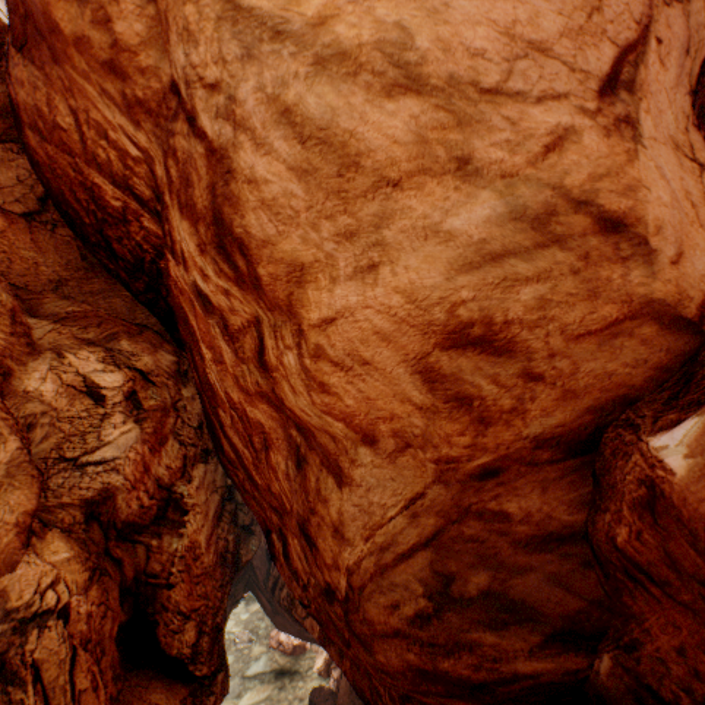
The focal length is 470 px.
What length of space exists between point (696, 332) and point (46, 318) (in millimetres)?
15193

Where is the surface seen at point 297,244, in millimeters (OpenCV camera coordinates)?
(-855, -1757, 7551)

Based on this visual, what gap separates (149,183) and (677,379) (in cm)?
1188

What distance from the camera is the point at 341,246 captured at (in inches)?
290

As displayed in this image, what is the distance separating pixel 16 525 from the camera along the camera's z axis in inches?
364

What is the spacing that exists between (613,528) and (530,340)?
3.39m

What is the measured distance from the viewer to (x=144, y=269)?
14659 mm

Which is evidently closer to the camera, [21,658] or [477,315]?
[477,315]

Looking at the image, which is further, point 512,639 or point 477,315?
point 512,639

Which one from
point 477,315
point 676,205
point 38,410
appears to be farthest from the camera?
point 38,410

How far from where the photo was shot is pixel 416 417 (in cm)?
802

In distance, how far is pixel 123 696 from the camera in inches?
456

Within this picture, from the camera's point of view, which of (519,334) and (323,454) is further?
(323,454)

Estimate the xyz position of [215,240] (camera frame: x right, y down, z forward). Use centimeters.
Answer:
(-247, -208, 871)

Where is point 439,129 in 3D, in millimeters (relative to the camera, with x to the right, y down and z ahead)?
(1284, -3261, 6571)

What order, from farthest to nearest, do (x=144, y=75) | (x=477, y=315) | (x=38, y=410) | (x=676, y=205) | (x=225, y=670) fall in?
(x=225, y=670) → (x=38, y=410) → (x=144, y=75) → (x=676, y=205) → (x=477, y=315)

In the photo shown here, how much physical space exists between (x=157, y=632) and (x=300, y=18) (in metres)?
13.4

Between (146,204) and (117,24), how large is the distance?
4270mm

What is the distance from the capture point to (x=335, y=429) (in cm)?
865

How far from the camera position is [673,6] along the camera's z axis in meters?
7.92

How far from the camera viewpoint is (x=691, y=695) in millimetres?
7247

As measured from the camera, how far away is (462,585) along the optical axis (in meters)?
8.66

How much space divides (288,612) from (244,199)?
1380 centimetres
